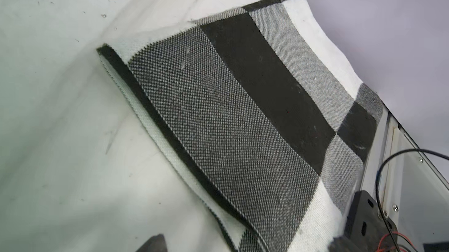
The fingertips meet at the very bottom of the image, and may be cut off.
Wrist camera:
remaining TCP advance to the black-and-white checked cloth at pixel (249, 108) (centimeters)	11.4
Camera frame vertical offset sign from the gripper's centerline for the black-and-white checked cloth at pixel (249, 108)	up
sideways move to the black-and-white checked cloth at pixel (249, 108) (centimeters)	0.4 to the left
